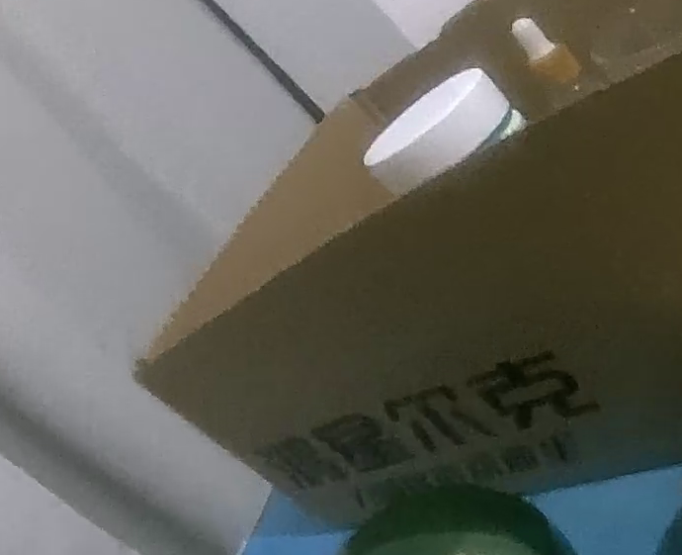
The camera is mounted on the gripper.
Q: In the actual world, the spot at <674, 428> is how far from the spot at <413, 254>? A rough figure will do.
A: 9 cm
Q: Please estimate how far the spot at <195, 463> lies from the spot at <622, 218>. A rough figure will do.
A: 106 cm
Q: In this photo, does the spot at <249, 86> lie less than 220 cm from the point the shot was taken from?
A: yes
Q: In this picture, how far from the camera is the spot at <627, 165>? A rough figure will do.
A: 16 cm
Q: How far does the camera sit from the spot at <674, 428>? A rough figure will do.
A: 20 cm
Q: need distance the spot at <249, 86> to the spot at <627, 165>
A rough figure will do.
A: 136 cm
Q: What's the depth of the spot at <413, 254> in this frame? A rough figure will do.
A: 20 cm
